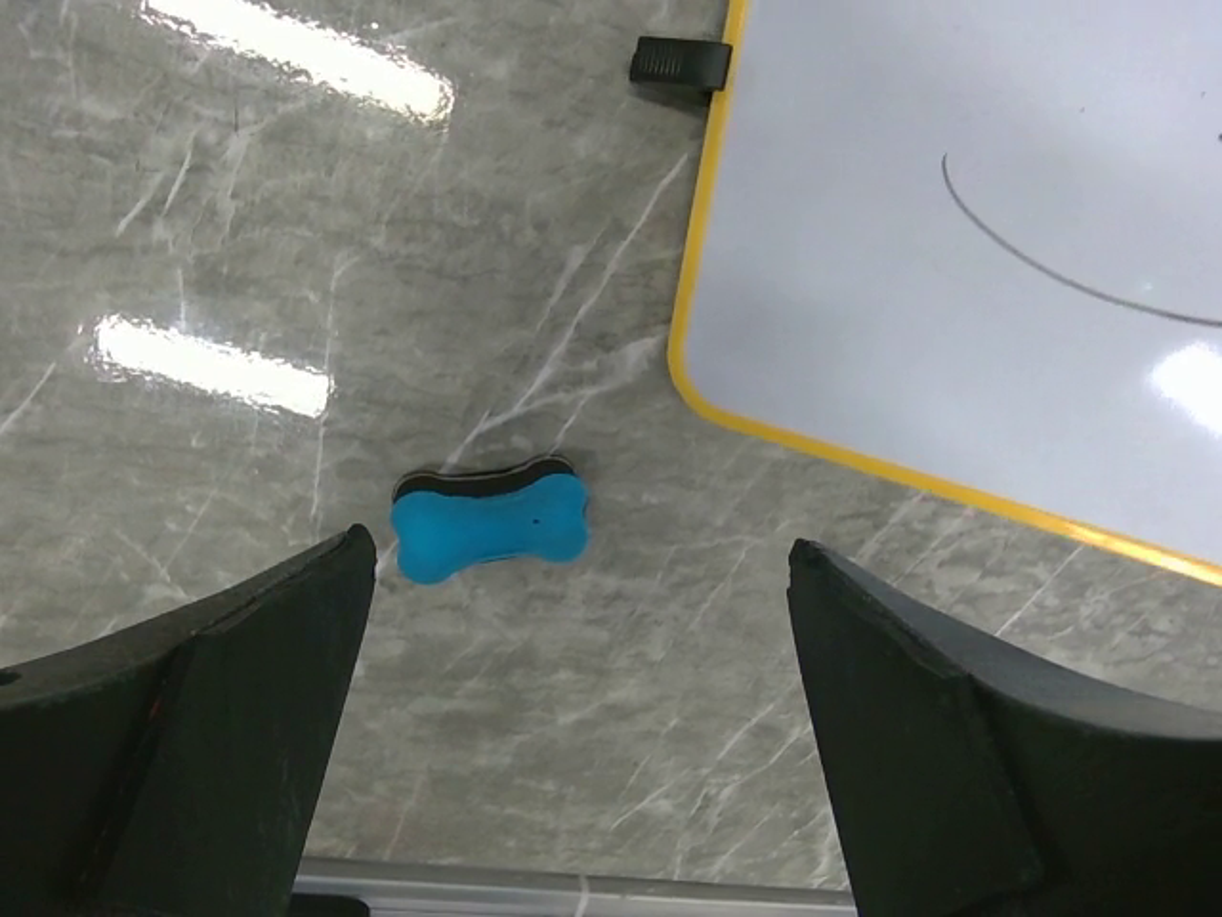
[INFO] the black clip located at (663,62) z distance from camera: 234 millimetres
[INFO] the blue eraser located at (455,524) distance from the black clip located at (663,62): 171 millimetres
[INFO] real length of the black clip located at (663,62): 31 millimetres
